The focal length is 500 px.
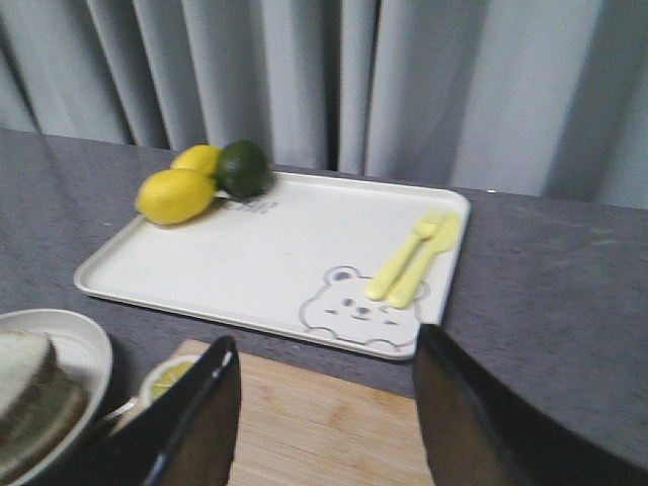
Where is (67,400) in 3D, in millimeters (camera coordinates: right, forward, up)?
(-183, 364, -122)

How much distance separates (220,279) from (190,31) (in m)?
0.348

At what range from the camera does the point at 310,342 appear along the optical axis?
442mm

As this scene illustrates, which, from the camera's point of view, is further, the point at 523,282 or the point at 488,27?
the point at 488,27

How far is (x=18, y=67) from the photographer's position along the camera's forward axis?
2.722ft

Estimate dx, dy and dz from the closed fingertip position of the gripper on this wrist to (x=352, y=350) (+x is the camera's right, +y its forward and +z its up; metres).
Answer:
(0.025, 0.314, -0.071)

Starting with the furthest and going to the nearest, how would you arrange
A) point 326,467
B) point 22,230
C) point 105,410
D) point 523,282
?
point 22,230
point 523,282
point 105,410
point 326,467

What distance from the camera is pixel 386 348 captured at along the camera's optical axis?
424 millimetres

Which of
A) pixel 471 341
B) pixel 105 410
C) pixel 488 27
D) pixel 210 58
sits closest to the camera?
pixel 105 410

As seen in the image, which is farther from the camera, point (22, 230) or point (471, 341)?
point (22, 230)

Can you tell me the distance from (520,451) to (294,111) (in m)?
0.633

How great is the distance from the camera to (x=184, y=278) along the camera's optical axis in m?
0.517

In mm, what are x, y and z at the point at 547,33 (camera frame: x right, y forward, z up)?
(235, 522, 205)

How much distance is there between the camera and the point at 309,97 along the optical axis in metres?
0.647

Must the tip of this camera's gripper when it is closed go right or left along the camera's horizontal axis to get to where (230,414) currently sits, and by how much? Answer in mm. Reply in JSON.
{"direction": "left", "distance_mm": 21}

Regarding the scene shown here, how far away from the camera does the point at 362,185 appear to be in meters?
0.635

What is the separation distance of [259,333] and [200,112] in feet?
1.449

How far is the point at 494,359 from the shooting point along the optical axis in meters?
0.414

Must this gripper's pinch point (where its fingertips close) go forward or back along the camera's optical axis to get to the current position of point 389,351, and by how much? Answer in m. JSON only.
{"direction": "forward", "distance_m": 0.292}

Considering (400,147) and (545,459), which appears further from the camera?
(400,147)

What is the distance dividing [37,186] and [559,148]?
2.257ft

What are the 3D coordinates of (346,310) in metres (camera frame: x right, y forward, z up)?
(0.024, 0.466, -0.074)

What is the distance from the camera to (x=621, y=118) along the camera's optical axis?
557 mm

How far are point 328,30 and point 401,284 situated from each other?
1.089ft

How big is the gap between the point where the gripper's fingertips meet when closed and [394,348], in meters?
0.320

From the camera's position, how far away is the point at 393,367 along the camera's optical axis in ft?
1.357

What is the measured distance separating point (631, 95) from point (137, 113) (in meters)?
0.670
